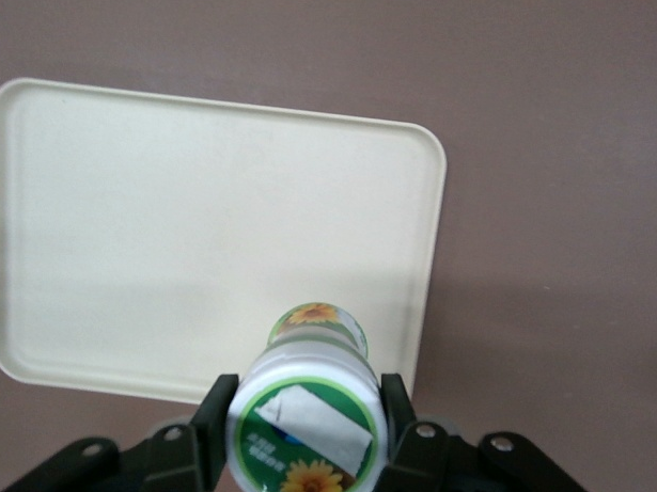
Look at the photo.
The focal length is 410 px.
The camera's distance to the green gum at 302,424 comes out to 13 cm.
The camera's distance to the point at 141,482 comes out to 8 cm.
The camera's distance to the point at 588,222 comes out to 35 cm.
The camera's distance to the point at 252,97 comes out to 35 cm.
